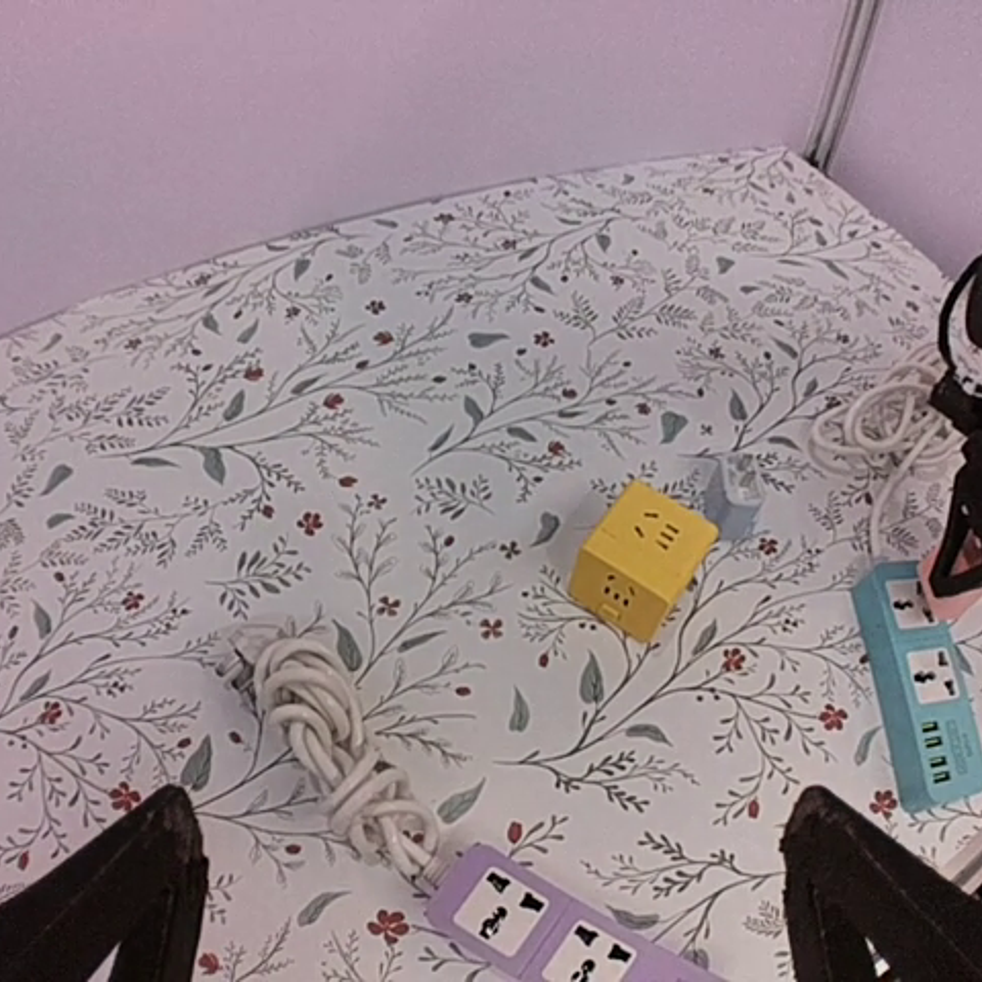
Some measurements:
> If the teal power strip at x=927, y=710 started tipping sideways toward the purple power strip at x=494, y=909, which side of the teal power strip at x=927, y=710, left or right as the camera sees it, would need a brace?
left
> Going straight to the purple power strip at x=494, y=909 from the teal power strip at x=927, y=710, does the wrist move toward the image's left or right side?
left
